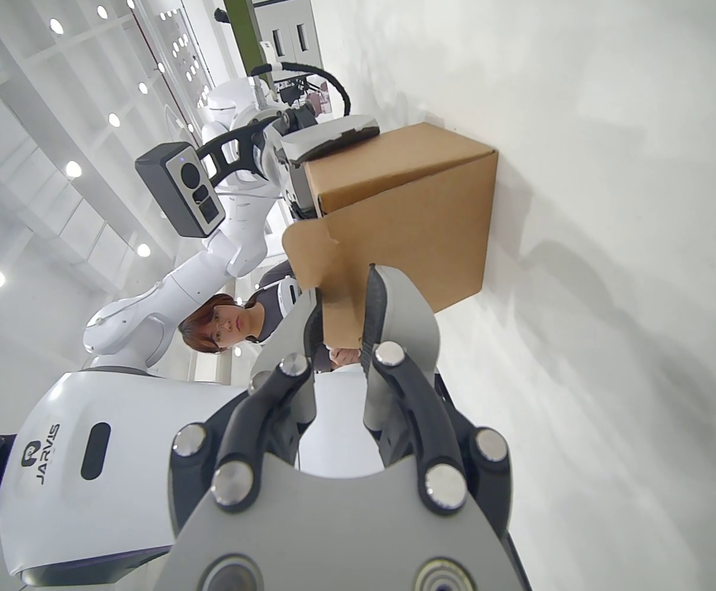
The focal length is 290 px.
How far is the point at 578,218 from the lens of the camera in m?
0.084

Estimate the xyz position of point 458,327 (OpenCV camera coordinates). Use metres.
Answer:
(0.080, 0.025, 0.227)

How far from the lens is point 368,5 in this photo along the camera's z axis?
0.196 meters

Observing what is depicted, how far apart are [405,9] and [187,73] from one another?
7.981 metres

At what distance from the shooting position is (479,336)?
0.616 feet

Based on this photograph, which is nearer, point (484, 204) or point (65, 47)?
point (484, 204)

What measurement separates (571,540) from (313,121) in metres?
0.291

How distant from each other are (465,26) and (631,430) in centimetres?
15.9

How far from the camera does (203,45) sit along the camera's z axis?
16.469ft

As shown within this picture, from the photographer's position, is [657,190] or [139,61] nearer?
[657,190]

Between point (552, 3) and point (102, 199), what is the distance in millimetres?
6149

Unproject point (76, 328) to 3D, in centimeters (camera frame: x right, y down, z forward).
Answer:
(-395.6, 47.4, 367.9)

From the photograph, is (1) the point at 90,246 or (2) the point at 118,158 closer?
(1) the point at 90,246

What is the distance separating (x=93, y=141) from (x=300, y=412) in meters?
6.220

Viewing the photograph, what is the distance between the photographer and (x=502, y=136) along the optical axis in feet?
0.348

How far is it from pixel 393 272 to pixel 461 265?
0.059 m

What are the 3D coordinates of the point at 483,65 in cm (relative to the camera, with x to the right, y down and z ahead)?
(4.9, -9.0, 10.3)

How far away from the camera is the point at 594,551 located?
116 millimetres

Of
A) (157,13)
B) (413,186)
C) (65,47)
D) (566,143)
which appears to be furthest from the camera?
(157,13)

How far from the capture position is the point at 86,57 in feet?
12.657

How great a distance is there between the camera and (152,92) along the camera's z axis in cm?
521.6

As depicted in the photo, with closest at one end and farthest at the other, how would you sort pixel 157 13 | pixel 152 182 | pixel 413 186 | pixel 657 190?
pixel 657 190
pixel 413 186
pixel 152 182
pixel 157 13

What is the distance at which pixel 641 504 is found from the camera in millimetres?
84
